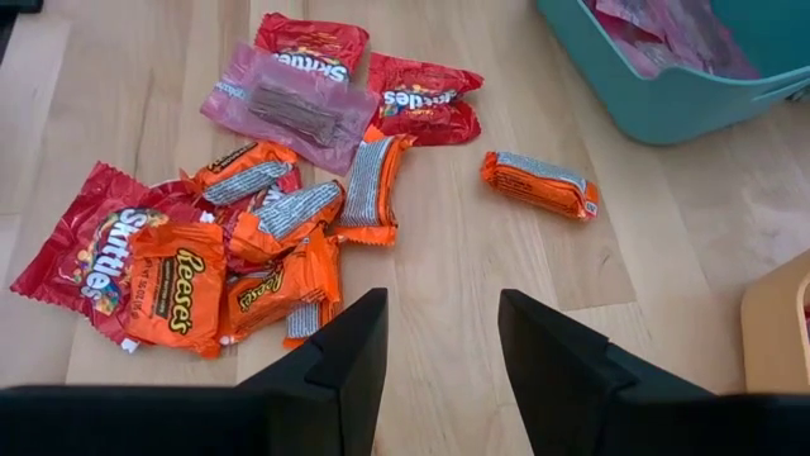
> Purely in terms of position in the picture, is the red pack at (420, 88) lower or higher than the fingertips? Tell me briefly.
In the picture, the red pack at (420, 88) appears higher than the fingertips.
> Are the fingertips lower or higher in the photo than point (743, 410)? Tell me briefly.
In the photo, the fingertips appear higher than point (743, 410).
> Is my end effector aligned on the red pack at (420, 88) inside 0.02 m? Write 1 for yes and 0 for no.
0
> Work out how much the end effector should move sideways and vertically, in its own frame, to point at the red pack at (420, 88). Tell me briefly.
It's 0.002 m to the left and 0.050 m up.
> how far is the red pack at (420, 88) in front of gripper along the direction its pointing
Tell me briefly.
It's 0.205 m.
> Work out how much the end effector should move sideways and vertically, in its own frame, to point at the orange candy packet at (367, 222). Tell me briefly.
Move 0.034 m to the left and 0.024 m down.
